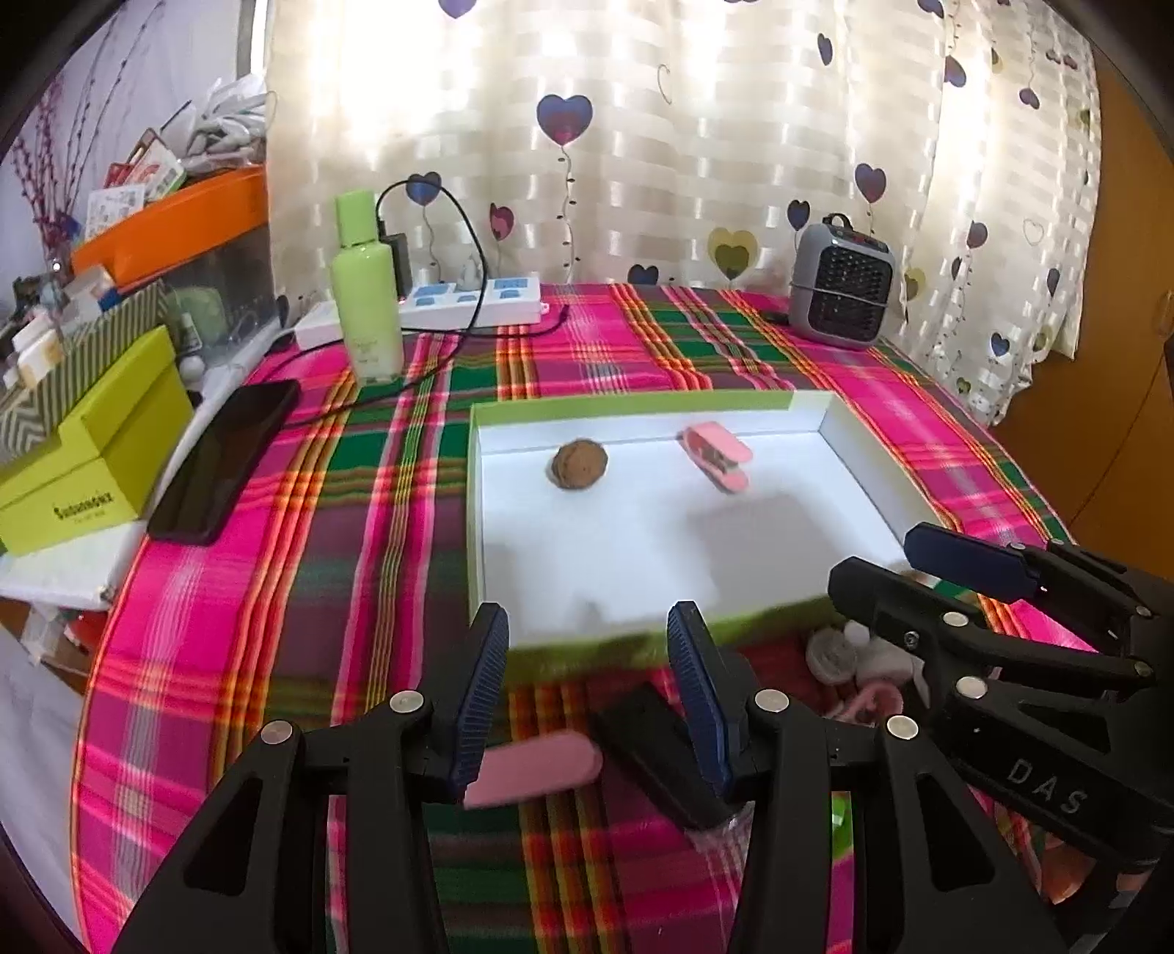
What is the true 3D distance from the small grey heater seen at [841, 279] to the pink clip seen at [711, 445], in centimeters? 29.7
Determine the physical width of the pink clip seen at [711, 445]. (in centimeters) 2.7
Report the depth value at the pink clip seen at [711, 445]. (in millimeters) 250
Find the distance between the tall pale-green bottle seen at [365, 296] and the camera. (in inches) 10.7
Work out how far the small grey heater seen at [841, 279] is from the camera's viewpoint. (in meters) 0.369
